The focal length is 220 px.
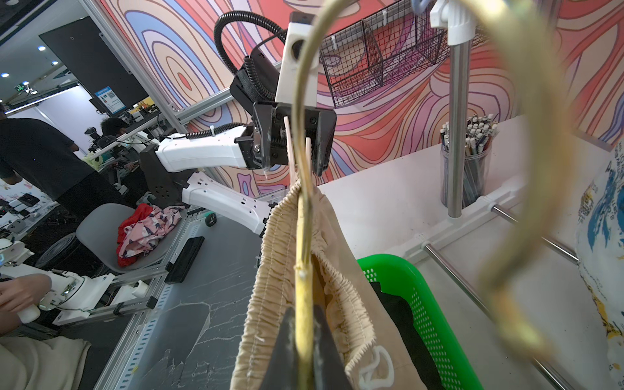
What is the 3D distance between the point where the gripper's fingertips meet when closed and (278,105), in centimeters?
22.1

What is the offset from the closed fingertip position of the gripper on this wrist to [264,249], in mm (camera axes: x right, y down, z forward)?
(-21, -22, 28)

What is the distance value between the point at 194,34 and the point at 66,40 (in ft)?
1.291

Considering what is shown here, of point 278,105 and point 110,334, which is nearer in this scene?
point 278,105

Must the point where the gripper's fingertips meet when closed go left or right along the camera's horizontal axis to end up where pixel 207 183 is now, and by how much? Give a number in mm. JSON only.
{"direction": "left", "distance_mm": 212}

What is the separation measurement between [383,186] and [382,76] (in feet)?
0.965

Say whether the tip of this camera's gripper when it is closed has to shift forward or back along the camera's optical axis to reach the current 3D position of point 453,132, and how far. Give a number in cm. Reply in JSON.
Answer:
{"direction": "forward", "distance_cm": 24.8}

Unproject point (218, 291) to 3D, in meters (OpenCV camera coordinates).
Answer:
(-0.237, 0.257, 0.626)

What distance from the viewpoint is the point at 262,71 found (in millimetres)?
307

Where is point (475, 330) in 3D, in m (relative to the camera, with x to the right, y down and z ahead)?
(0.286, 0.207, 0.357)

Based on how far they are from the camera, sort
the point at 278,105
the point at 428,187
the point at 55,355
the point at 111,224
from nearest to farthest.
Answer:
the point at 278,105 → the point at 428,187 → the point at 55,355 → the point at 111,224

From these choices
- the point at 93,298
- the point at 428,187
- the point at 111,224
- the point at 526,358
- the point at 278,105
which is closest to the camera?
the point at 278,105

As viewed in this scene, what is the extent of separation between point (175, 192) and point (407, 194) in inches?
22.88

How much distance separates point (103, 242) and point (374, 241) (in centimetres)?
120.8

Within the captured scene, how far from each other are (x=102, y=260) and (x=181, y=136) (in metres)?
0.970

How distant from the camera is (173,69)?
2.045 feet

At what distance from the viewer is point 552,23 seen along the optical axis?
543mm

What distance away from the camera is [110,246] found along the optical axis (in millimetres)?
1029

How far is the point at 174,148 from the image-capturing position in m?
0.406

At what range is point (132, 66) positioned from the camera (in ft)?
1.975

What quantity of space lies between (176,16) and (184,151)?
1.267ft

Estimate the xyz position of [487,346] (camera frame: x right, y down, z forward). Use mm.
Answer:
(289, 221, 339)

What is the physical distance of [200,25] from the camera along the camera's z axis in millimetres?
562

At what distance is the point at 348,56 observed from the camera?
0.598 meters

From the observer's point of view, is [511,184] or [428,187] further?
[428,187]

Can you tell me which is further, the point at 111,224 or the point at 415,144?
the point at 111,224

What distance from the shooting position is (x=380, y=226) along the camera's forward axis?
1.868 ft
